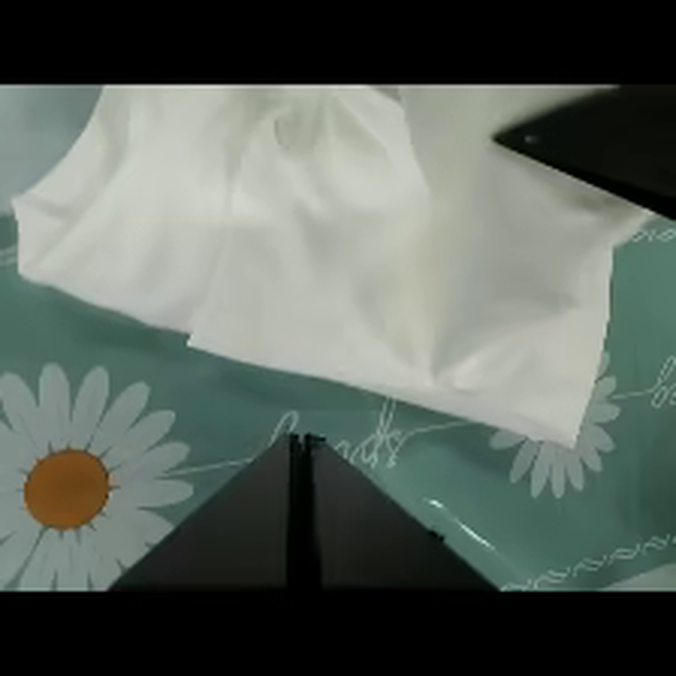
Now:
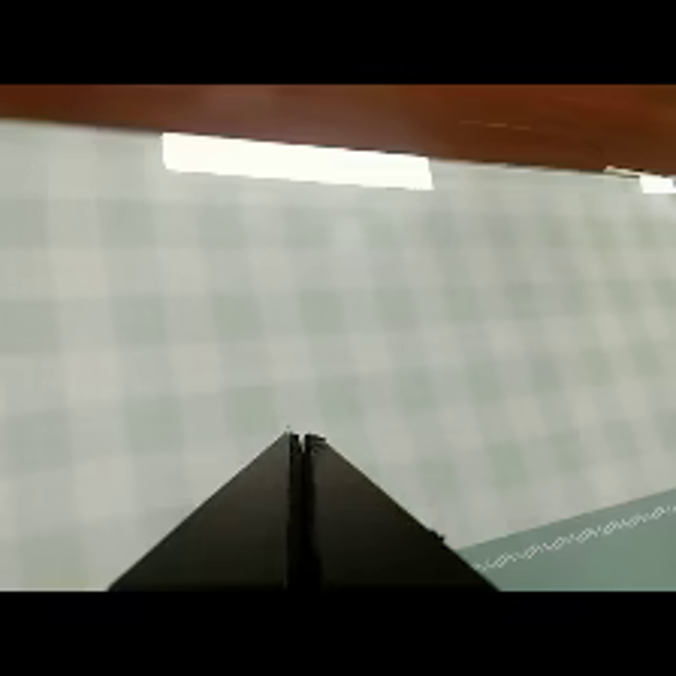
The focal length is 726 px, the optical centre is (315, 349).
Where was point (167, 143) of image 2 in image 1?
out of view
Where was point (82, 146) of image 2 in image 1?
out of view
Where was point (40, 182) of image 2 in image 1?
out of view
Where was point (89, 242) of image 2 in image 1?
out of view
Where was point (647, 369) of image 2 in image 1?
out of view
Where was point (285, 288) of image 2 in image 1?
out of view
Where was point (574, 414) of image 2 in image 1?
out of view
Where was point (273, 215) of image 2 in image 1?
out of view
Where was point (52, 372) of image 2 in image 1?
out of view
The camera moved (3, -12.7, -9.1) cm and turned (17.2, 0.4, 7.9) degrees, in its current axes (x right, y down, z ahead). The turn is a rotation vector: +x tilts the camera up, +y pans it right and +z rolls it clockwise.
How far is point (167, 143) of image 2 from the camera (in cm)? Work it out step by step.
Match in image 1: out of view, so can't triangulate
Depth ≈ 58.1 cm
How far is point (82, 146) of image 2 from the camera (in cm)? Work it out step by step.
Match in image 1: out of view, so can't triangulate
Depth ≈ 54.1 cm
